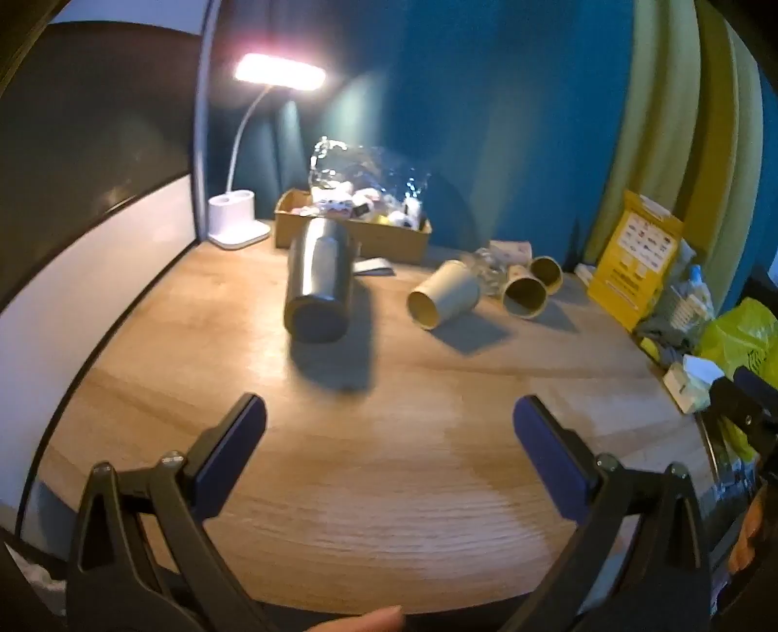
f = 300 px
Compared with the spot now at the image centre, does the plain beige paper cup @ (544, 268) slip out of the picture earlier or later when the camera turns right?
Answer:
later
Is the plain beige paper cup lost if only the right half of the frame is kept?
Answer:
no
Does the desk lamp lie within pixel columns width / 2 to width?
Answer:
no
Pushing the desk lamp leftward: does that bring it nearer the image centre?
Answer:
no
